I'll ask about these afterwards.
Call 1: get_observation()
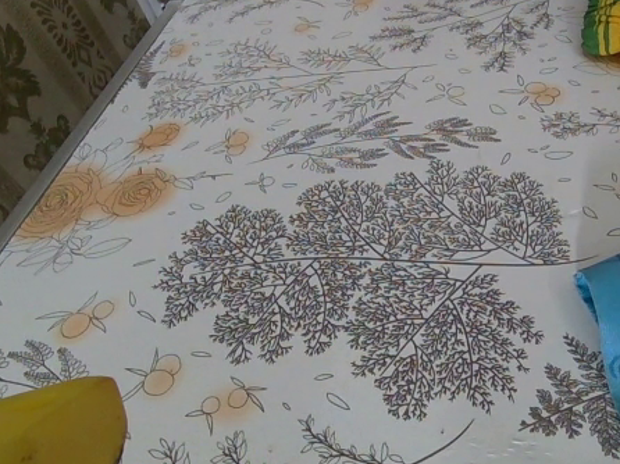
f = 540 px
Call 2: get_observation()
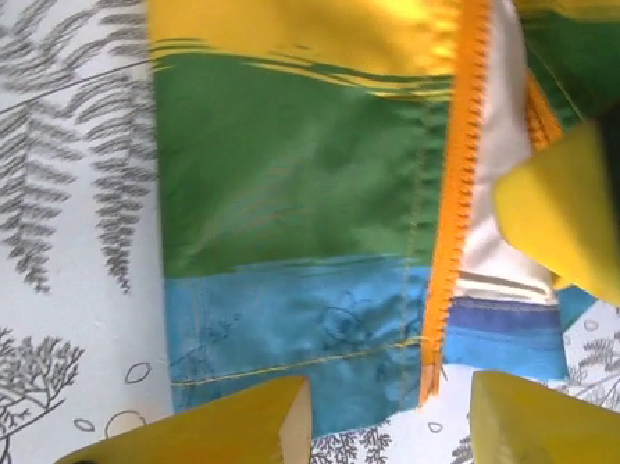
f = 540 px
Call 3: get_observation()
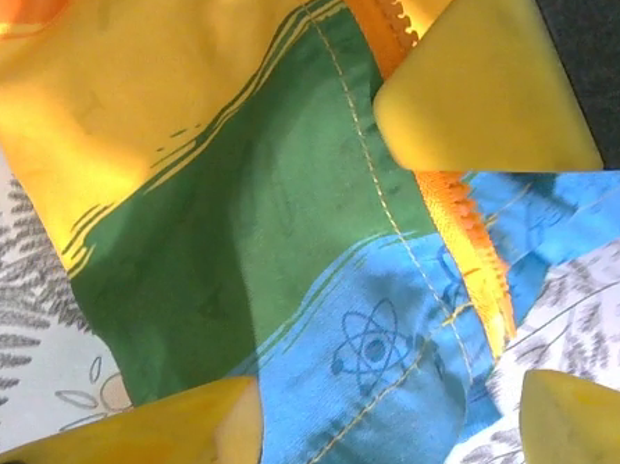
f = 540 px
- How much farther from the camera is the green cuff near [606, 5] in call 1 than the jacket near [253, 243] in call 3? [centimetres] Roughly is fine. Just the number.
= 15
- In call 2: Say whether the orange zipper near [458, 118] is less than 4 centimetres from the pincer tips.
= no
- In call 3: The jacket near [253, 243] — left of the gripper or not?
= yes
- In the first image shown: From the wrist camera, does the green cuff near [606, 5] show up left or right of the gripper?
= right
